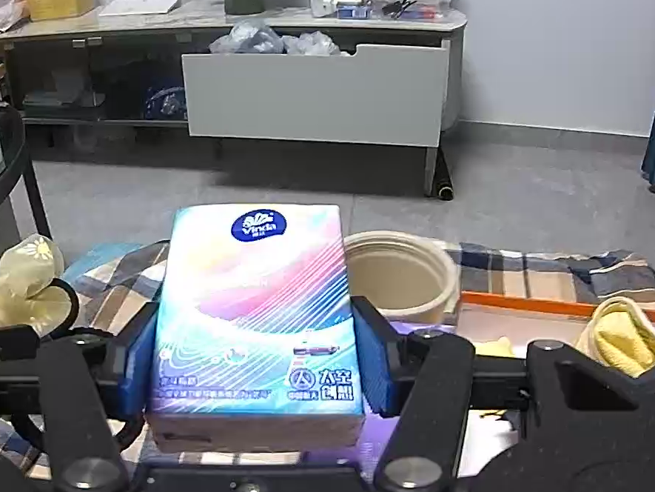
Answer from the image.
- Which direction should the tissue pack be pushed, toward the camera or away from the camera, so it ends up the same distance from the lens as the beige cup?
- away from the camera
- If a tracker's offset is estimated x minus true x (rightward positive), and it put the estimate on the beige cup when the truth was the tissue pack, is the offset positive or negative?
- positive
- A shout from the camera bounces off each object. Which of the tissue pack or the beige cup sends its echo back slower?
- the beige cup
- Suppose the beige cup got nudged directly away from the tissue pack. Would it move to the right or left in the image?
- right
